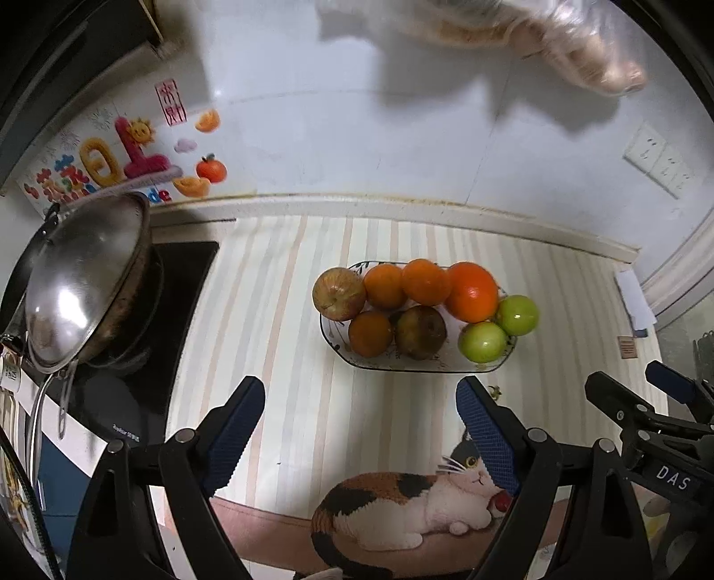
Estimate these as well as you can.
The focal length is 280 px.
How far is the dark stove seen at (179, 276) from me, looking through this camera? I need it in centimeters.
40.7
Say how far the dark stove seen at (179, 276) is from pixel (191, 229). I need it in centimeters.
12.1
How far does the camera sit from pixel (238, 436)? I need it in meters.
0.083
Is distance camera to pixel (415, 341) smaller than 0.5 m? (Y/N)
Y
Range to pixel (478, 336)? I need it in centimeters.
30.9
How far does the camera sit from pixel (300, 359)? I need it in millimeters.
350
